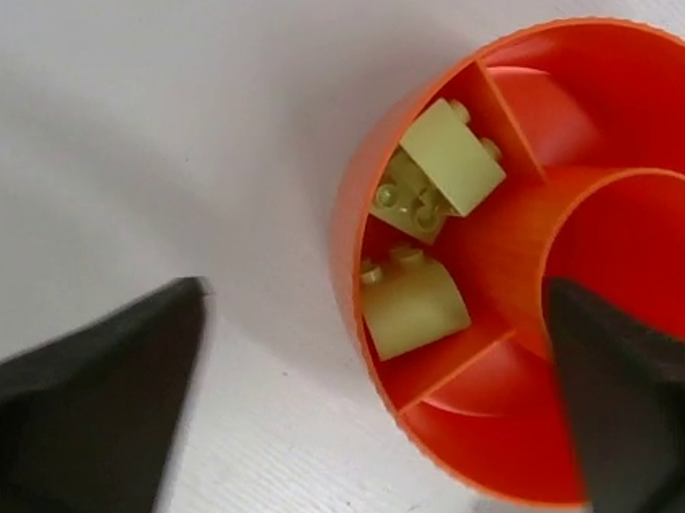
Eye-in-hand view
[INFO] depth of the spot at (454, 171): 18.5 cm
[INFO] depth of the spot at (632, 442): 9.3 cm
[INFO] depth of the spot at (57, 302): 25.4 cm
[INFO] depth of the spot at (556, 407): 24.4 cm
[INFO] depth of the spot at (395, 262): 21.4 cm
